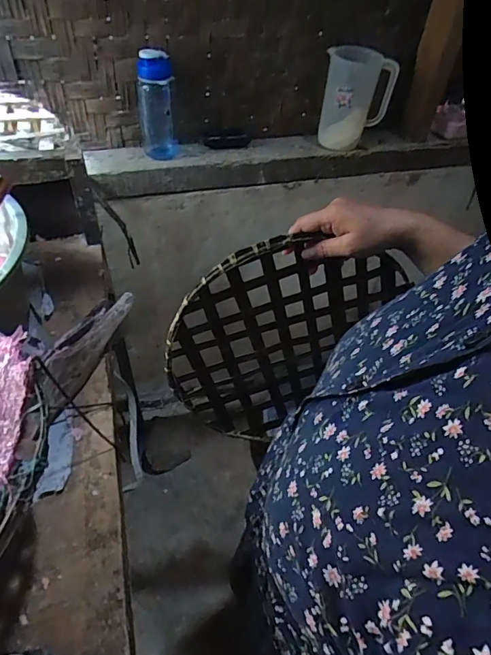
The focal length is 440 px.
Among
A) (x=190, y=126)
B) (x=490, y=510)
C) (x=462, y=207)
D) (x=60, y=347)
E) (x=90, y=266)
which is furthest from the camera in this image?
(x=462, y=207)

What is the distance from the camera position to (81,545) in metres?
0.51

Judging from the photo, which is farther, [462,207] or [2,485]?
[462,207]

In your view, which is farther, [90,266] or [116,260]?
[116,260]

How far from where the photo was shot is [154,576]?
1.17 m

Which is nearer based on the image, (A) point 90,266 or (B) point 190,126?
(A) point 90,266

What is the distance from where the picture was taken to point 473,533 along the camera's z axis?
0.564 ft

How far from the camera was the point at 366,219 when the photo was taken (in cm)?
44.7

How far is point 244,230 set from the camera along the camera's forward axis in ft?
3.54

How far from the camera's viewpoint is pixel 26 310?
2.503 feet

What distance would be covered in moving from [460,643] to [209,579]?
46.07 inches

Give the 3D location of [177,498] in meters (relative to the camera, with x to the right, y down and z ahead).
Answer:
(-0.204, 0.507, 1.306)

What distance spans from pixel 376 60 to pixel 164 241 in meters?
0.59

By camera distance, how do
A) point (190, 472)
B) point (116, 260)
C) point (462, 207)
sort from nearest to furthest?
point (116, 260) < point (462, 207) < point (190, 472)

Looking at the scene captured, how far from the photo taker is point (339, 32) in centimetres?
88.0

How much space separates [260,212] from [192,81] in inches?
12.15

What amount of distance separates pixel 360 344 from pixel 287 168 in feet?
2.43

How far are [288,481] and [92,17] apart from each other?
0.85 meters

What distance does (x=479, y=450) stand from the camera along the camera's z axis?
188mm

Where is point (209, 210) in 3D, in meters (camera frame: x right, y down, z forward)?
(-0.084, -0.268, 1.007)

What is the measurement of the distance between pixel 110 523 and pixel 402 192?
972 mm

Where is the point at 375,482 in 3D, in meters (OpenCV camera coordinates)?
(0.067, 0.080, 0.227)

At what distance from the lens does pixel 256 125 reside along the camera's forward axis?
100.1cm
